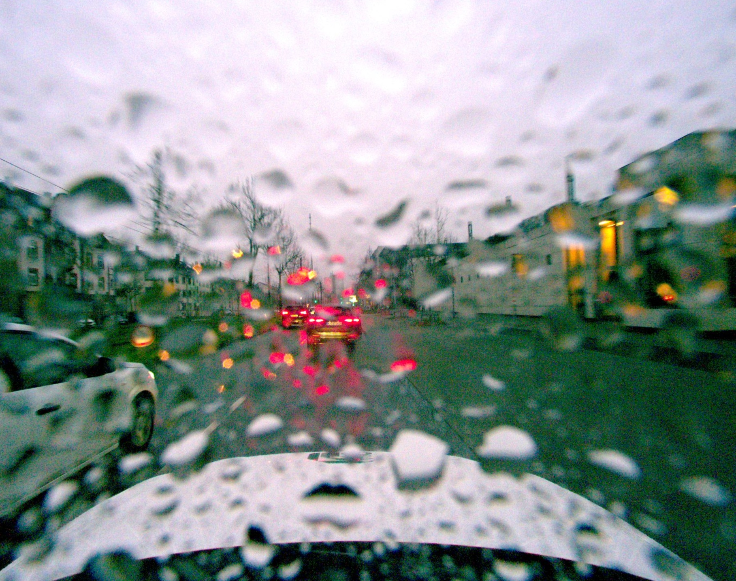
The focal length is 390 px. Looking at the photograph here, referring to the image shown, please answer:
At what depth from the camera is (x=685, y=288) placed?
39.4ft

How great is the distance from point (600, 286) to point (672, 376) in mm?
14749

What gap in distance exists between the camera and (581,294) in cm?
2146

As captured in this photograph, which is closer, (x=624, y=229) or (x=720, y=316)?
(x=720, y=316)

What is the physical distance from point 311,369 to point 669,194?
464 inches

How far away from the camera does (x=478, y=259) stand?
3614 cm

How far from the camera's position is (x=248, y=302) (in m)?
25.0

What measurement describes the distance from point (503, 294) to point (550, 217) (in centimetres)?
747

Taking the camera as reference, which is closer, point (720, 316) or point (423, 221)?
point (720, 316)

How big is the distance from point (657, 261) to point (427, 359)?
7895 millimetres

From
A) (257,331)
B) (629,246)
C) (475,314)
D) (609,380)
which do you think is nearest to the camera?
(609,380)

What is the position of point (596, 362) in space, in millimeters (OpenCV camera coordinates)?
(4574, 1463, 8370)

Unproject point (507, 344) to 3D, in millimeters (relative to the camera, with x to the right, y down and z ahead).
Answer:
(4146, 1642, 12250)

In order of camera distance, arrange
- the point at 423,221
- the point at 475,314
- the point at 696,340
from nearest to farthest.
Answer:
the point at 696,340 → the point at 423,221 → the point at 475,314

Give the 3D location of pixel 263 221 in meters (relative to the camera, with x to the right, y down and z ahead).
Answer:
(-6.30, -4.02, 23.06)

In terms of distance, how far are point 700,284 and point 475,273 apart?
2529 centimetres

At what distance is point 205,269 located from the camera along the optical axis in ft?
162

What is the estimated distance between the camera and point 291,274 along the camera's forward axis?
52.4m

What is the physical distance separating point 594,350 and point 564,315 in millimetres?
13645

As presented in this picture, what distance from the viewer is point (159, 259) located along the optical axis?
40.7 feet

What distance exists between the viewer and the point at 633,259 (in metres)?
14.0

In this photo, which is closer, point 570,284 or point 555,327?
point 555,327

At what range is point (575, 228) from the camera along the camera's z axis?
2269 centimetres
